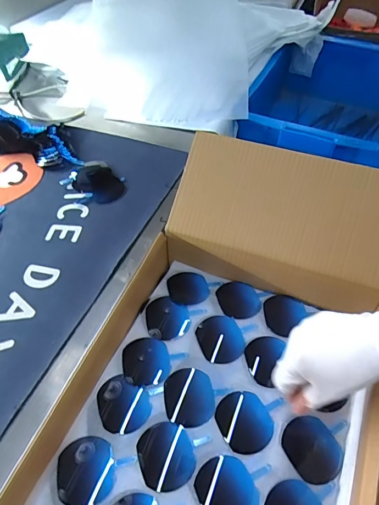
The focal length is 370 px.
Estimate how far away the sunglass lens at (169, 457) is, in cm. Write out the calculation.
Edge pixels: (166, 421), (166, 492)
Physical size ~ 7.5 cm
Apparent size = 492 - 421 = 71 px
Distance = focal length * physical size / apparent size = 370 * 7.5 / 71 = 39.1 cm
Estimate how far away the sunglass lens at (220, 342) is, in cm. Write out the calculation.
Edge pixels: (211, 316), (230, 362)
Physical size ~ 6.3 cm
Apparent size = sqrt((230 - 211)**2 + (362 - 316)**2) = 50 px
Distance = focal length * physical size / apparent size = 370 * 6.3 / 50 = 46.6 cm
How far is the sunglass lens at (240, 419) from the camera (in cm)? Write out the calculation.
Edge pixels: (244, 391), (244, 455)
Physical size ~ 7.0 cm
Apparent size = 455 - 391 = 64 px
Distance = focal length * physical size / apparent size = 370 * 7.0 / 64 = 40.5 cm
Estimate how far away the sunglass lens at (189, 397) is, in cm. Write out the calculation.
Edge pixels: (189, 367), (189, 427)
Physical size ~ 6.9 cm
Apparent size = 427 - 367 = 60 px
Distance = focal length * physical size / apparent size = 370 * 6.9 / 60 = 42.5 cm
